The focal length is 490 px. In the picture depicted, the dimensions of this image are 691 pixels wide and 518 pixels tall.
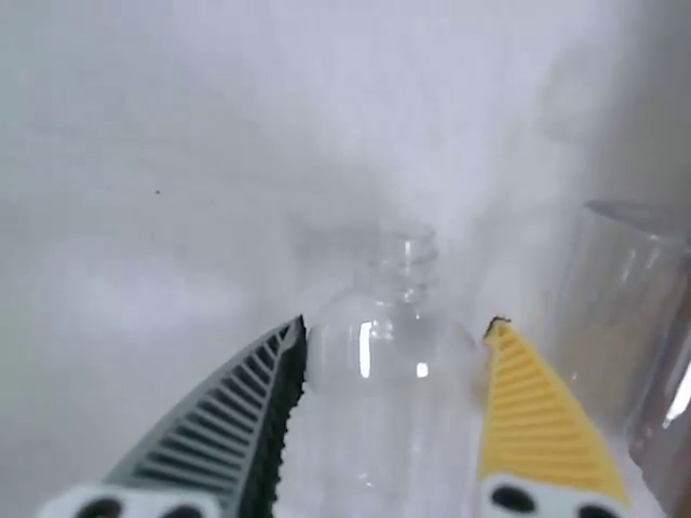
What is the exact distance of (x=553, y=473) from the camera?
0.279 feet

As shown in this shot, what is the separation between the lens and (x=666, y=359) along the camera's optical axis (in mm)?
139

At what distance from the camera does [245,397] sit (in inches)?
3.91

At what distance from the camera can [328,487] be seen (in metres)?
0.158

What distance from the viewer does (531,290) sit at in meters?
0.134

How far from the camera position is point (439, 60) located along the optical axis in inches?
4.51

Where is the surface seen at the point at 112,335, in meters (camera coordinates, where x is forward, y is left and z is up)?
(0.138, 0.066, -0.021)

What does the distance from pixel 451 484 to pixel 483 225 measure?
0.082 m

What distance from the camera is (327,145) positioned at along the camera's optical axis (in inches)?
4.76

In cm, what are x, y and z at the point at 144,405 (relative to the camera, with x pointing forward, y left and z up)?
(14.6, 6.1, -4.3)

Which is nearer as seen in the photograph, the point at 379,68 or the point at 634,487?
the point at 379,68

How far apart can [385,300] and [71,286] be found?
86mm

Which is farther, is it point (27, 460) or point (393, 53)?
point (27, 460)

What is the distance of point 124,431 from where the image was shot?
0.489 feet

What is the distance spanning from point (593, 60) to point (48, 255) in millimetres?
145

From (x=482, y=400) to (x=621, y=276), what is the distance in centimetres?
5.1
